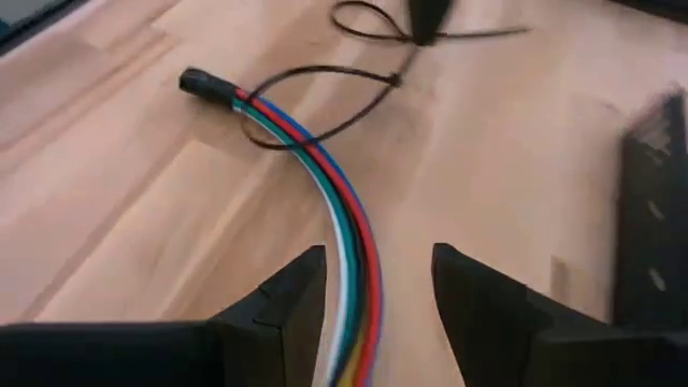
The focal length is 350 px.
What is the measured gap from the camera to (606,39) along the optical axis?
0.322 meters

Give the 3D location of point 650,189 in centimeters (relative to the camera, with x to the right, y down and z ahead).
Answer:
(17.6, -0.3, 20.0)

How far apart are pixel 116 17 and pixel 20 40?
0.060 m

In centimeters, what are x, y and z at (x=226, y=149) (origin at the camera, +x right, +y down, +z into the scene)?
(-7.2, -2.7, 20.7)

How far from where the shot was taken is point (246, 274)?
0.556 feet

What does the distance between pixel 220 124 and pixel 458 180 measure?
15.3 centimetres

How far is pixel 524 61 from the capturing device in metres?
0.290

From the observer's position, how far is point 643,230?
192 millimetres

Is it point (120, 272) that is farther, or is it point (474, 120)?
point (474, 120)

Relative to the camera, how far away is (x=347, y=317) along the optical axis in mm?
165

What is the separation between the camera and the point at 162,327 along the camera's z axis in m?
0.035

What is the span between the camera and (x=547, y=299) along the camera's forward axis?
0.231 ft

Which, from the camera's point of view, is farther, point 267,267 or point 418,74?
point 418,74

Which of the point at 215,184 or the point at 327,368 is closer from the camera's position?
the point at 327,368

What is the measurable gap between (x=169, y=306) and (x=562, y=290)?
0.201 meters

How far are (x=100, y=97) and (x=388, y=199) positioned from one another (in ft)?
0.622

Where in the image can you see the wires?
(344,220)

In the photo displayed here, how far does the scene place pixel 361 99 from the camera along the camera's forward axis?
24.3 centimetres
